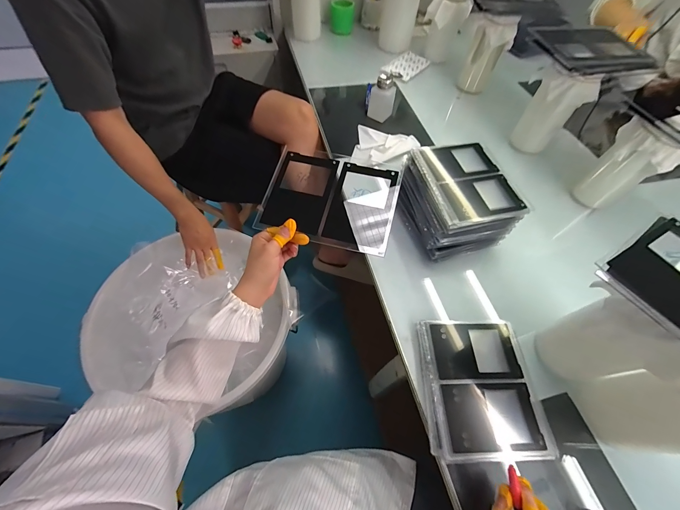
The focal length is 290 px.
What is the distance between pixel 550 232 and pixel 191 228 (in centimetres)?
98.8

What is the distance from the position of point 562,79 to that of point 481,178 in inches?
12.12

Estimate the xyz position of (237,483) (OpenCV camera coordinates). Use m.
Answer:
(-0.159, 0.352, 0.446)

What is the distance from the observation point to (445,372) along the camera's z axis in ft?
1.54

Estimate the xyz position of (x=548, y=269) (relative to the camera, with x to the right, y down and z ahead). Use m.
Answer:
(0.596, 0.041, 0.826)

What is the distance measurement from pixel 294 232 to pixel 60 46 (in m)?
0.57

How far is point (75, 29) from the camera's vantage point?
509mm

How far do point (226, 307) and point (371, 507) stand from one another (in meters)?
0.38

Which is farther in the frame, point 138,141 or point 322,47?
point 322,47

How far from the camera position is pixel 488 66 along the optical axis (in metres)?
0.87

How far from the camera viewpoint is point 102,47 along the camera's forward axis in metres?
0.55

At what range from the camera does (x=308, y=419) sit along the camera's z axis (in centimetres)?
116.8

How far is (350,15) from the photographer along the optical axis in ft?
3.53

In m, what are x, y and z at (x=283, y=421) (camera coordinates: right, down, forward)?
(-0.223, 0.653, 1.132)

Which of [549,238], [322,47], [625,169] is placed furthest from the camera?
[322,47]

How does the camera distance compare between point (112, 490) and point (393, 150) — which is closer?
point (112, 490)

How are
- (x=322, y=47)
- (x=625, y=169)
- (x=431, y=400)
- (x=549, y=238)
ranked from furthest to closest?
(x=322, y=47), (x=549, y=238), (x=625, y=169), (x=431, y=400)

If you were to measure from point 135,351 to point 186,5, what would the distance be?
0.87 metres

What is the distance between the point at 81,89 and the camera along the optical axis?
566 mm

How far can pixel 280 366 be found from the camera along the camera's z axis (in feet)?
3.86

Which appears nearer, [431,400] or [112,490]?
[112,490]

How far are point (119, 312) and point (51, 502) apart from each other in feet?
2.41

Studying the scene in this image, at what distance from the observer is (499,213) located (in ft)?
1.72
